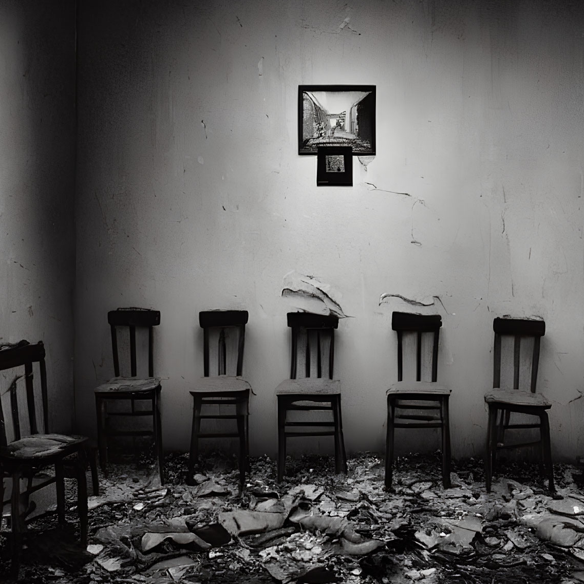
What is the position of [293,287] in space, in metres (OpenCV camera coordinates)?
(0.01, -0.03, 4.92)

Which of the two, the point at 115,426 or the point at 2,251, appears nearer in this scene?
the point at 2,251

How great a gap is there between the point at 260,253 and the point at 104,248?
99 cm

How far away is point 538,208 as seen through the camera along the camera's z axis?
15.8 feet

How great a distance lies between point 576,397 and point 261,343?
1.95 meters

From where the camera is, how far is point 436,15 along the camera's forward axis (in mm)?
4746

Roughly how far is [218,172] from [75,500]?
2094 millimetres

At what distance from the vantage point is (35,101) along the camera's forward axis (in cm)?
440

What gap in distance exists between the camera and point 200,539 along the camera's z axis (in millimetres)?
3708

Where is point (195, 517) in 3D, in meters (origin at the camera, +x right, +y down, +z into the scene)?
(-0.49, 1.14, 3.99)

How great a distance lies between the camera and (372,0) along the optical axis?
4.76 m

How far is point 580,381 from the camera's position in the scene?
4.84 m

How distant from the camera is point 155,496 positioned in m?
4.27

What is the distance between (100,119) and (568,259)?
3.00m

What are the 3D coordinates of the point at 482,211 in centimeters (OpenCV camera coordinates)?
(116, -49, 483)

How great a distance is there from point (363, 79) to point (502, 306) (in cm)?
162

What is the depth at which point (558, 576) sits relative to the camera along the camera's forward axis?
3.43 metres

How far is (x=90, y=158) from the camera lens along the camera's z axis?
194 inches

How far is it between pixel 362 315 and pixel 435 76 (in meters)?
1.51

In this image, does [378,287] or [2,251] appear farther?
[378,287]
